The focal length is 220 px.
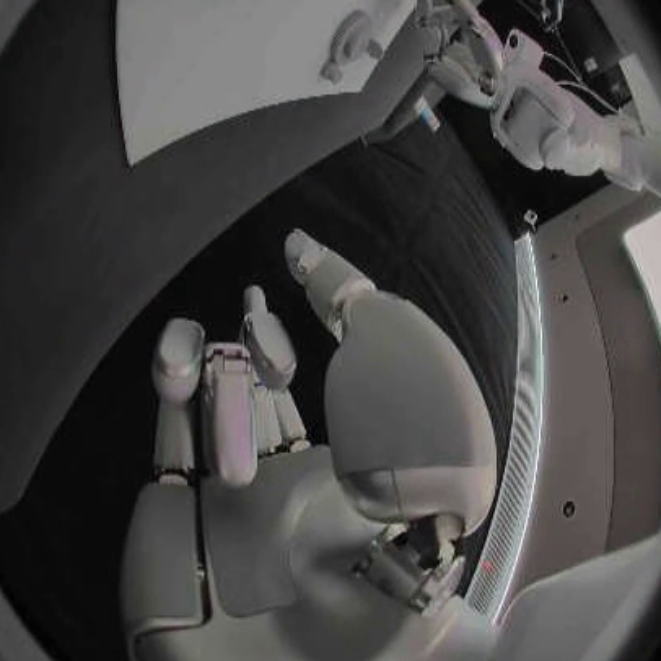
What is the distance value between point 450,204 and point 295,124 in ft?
4.89

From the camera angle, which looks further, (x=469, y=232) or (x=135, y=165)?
(x=469, y=232)

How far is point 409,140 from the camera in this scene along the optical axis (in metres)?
1.32

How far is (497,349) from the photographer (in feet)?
3.89

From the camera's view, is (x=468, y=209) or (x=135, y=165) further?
(x=468, y=209)

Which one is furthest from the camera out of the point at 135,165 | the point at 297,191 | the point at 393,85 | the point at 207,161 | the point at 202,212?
the point at 297,191

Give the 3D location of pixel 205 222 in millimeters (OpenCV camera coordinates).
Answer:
(-162, -114, 243)

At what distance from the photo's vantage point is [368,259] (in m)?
0.84

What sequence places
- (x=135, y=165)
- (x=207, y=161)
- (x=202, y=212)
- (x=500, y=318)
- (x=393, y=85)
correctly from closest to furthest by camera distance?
(x=135, y=165)
(x=207, y=161)
(x=202, y=212)
(x=393, y=85)
(x=500, y=318)

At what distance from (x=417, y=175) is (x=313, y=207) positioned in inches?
34.94

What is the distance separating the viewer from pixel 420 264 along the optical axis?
98.9 cm

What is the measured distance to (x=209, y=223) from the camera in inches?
9.95

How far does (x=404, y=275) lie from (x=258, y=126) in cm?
82.1

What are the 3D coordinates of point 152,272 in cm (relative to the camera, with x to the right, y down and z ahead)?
(-21.2, -5.5, 20.3)

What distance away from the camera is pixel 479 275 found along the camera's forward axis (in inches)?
50.28

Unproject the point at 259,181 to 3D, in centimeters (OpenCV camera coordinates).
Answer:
(-10.6, -18.4, 29.4)

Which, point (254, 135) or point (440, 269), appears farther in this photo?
point (440, 269)

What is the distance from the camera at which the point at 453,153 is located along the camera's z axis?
1.69 meters

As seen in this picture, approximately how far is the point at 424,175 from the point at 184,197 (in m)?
1.54

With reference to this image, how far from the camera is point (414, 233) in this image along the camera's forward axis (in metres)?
1.03

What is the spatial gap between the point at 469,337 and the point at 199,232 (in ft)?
4.03

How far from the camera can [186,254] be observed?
9.84 inches

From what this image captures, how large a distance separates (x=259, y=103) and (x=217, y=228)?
0.540 feet
